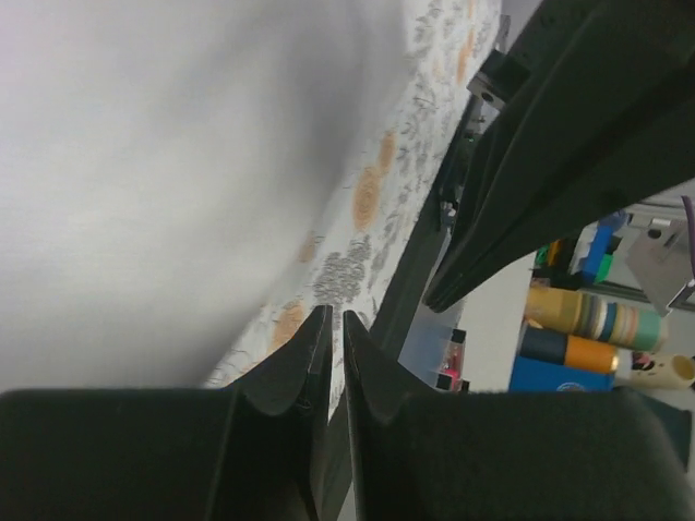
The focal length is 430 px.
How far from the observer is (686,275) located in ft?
2.69

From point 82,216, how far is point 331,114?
5.39 inches

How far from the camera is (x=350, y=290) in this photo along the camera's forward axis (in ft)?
0.94

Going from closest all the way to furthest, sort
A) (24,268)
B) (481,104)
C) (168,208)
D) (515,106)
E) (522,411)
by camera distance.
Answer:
(522,411) → (24,268) → (168,208) → (515,106) → (481,104)

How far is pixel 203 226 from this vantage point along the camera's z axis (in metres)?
0.14

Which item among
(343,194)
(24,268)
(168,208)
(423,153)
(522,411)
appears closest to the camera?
(522,411)

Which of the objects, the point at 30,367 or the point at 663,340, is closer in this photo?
the point at 30,367

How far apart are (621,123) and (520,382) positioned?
282.2 centimetres

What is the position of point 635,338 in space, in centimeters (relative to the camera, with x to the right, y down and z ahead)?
(187.9, 50.9, 279.6)

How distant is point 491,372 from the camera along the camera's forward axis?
101.78 inches

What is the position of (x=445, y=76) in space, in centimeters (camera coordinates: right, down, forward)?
(9.2, -17.2, 40.3)

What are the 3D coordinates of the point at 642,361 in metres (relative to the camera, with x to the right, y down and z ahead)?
(1.783, 0.611, 2.592)

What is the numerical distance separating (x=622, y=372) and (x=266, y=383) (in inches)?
122.20

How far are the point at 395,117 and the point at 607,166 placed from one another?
19.4 centimetres

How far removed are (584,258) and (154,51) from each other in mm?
3766

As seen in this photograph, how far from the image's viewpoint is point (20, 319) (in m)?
0.10

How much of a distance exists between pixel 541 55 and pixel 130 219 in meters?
0.15

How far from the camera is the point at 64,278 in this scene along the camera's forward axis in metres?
0.10

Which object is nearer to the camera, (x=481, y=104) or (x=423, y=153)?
(x=423, y=153)

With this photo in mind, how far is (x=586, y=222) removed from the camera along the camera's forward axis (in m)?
0.14

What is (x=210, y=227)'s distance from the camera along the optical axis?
0.15 m

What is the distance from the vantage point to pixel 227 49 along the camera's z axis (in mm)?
139

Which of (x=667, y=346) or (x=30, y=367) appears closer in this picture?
(x=30, y=367)
